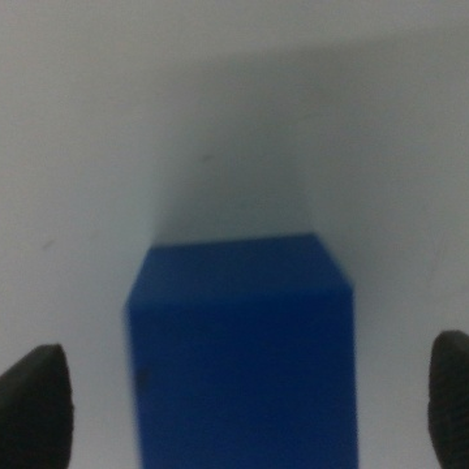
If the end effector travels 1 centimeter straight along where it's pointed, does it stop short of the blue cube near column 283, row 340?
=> Yes
